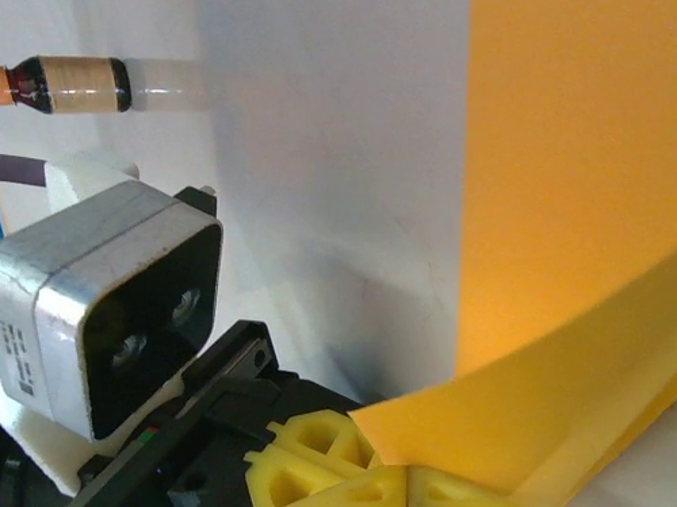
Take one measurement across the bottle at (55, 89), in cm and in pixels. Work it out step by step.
Real size ≈ 4.2 cm
Edges: (55, 57), (55, 112)
Apparent size = 112 - 57 = 55 px
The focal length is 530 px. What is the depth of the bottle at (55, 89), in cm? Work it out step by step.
Distance from the camera = focal length · real size / apparent size = 530 · 4.2 / 55 = 40.5 cm
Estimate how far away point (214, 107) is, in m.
0.269
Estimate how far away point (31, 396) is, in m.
0.107
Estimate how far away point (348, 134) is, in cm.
16.3
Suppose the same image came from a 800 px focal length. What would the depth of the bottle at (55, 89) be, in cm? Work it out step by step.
Distance from the camera = focal length · real size / apparent size = 800 · 4.2 / 55 = 61.1 cm
